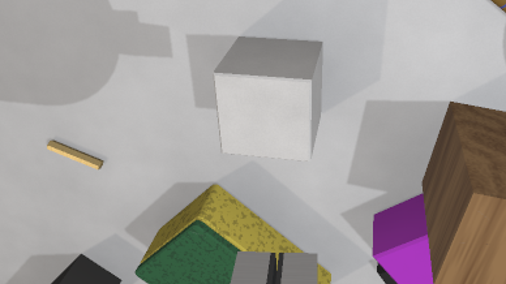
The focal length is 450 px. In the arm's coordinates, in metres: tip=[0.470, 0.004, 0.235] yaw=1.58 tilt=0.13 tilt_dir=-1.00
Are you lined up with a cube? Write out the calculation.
Cube: pixel (269, 98)
Where the gripper would land: (333, 46)
Error right in the image ~ -0.024 m
Error up in the image ~ -0.007 m
Image right, in the arm's axes = (cos(yaw), sin(yaw)) = (cos(1.58), sin(1.58)) = (-0.009, 1.000)
Image up, in the arm's axes = (-sin(yaw), cos(yaw)) = (-1.000, -0.009)
Move = error right * image right + error up * image up = -0.024 * (-0.009, 1.000) + (-0.007) * (-1.000, -0.009) = (0.007, -0.024) m
New position = tip + move = (0.470, 0.004) + (0.007, -0.024) = (0.477, -0.020) m
Length of the move = sqrt(0.007**2 + (-0.024)**2) = 0.025 m
Lined up (within 0.02 m)? 0.025 >= 0.02, so no
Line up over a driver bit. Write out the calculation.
Driver bit: pixel (74, 154)
Where the gripper would land: (333, 46)
Error right in the image ~ -0.162 m
Error up in the image ~ -0.080 m
Image right, in the arm's axes = (cos(yaw), sin(yaw)) = (cos(1.58), sin(1.58)) = (-0.009, 1.000)
Image up, in the arm's axes = (-sin(yaw), cos(yaw)) = (-1.000, -0.009)
Move = error right * image right + error up * image up = -0.162 * (-0.009, 1.000) + (-0.080) * (-1.000, -0.009) = (0.081, -0.161) m
New position = tip + move = (0.470, 0.004) + (0.081, -0.161) = (0.551, -0.157) m
Length of the move = sqrt(0.081**2 + (-0.161)**2) = 0.180 m
Lined up before moving (within 0.02 m)? 0.180 >= 0.02, so no
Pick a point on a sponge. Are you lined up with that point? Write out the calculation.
Sponge: pixel (209, 253)
Where the gripper would land: (333, 46)
Error right in the image ~ -0.066 m
Error up in the image ~ -0.116 m
Image right, in the arm's axes = (cos(yaw), sin(yaw)) = (cos(1.58), sin(1.58)) = (-0.009, 1.000)
Image up, in the arm's axes = (-sin(yaw), cos(yaw)) = (-1.000, -0.009)
Move = error right * image right + error up * image up = -0.066 * (-0.009, 1.000) + (-0.116) * (-1.000, -0.009) = (0.117, -0.065) m
New position = tip + move = (0.470, 0.004) + (0.117, -0.065) = (0.587, -0.061) m
Length of the move = sqrt(0.117**2 + (-0.065)**2) = 0.134 m
Lined up (within 0.02 m)? 0.134 >= 0.02, so no
